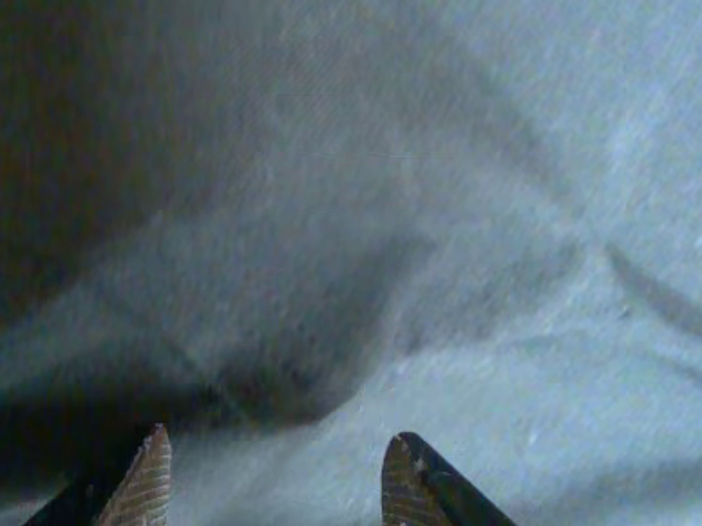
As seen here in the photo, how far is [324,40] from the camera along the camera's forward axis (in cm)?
10.5

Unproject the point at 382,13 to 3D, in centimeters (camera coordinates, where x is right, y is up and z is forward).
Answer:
(0.6, 4.6, 10.8)

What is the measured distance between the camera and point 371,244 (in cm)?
12.2

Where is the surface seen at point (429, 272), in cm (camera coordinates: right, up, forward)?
(1.7, -0.2, 13.2)

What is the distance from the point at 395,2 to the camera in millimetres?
109

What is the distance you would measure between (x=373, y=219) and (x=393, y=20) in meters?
0.04

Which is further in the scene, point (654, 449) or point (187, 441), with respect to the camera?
point (654, 449)

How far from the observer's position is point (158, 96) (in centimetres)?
9.4

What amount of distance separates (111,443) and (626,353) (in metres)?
0.14

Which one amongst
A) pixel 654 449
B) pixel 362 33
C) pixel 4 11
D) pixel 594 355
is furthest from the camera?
pixel 654 449

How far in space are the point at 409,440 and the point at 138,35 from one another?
2.97 inches

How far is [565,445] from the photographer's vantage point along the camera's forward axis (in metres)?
0.17

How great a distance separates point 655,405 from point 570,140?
0.309 feet

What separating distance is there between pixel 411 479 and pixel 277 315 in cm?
4.7

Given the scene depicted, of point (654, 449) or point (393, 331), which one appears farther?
point (654, 449)

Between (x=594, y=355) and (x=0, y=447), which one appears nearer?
(x=0, y=447)

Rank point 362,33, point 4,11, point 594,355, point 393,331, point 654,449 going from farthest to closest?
point 654,449
point 594,355
point 393,331
point 362,33
point 4,11

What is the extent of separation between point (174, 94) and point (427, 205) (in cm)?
5.7

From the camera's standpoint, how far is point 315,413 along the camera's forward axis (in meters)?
0.13

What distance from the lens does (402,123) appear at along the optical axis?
0.12 meters

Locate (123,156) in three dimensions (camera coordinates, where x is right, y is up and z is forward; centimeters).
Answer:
(-3.8, 1.8, 9.4)

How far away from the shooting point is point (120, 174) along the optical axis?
95 mm

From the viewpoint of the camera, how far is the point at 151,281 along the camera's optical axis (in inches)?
4.06
